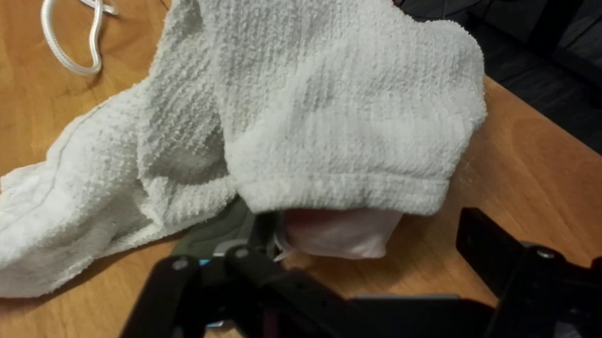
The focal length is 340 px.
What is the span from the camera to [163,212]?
180 millimetres

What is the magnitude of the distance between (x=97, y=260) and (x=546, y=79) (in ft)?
4.572

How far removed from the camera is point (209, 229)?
0.194 m

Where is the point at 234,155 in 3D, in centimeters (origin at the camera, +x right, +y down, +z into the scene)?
(-2.8, -0.6, 14.4)

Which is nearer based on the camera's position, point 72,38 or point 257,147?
point 257,147

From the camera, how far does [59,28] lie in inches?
13.51

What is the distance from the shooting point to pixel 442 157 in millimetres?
134

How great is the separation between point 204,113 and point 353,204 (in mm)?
89

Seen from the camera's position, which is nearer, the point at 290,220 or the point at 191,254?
the point at 290,220

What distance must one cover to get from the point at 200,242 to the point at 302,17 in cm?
12.8

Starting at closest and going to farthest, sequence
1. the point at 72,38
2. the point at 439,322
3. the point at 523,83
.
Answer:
the point at 439,322 → the point at 72,38 → the point at 523,83

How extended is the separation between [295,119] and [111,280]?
157 millimetres

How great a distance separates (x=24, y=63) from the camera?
12.80 inches

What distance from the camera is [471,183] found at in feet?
0.649

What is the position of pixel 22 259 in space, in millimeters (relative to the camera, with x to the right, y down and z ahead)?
(-147, 47, 182)

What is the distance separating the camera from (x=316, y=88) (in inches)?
5.64

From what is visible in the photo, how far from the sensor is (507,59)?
48.48 inches

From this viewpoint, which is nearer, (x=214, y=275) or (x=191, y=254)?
(x=214, y=275)

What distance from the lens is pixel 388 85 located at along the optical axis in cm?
14.5

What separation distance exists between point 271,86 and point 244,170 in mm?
39

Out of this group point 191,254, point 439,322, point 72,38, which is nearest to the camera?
point 439,322

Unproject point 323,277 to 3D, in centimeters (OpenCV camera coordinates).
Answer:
(1.1, 5.8, 18.7)

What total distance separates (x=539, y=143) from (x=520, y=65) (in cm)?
123.5
